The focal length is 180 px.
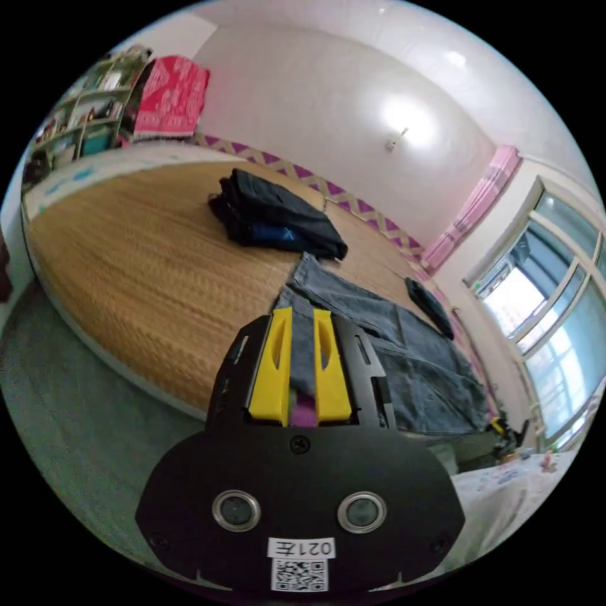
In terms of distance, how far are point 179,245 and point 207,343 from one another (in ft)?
0.74

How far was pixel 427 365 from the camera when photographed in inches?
16.69

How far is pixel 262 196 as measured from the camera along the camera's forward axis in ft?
1.32

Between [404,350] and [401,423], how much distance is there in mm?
191

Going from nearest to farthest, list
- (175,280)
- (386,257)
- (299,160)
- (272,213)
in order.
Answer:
(175,280)
(272,213)
(386,257)
(299,160)

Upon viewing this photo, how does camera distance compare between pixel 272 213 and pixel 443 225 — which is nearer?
pixel 272 213

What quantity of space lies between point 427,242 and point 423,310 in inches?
67.81

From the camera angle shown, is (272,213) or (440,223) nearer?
(272,213)

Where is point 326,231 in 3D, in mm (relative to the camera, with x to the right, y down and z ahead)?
(61, -240, 522)

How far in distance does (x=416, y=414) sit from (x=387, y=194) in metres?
2.12

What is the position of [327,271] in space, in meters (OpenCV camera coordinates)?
(0.058, -0.109, 0.499)

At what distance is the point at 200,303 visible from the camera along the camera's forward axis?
0.784ft

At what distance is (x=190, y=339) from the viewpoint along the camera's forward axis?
0.20m

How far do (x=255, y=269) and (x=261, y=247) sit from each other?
0.305ft

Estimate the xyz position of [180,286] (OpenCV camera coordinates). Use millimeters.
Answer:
(-199, -36, 237)

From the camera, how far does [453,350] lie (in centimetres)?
64.7

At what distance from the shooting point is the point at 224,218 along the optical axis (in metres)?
0.40

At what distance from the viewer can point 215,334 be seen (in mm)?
222

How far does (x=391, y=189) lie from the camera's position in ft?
5.17

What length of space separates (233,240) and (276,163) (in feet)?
5.96

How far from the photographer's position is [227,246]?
35.7cm

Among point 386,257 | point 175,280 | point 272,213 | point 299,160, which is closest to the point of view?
point 175,280

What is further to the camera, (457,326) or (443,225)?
(443,225)
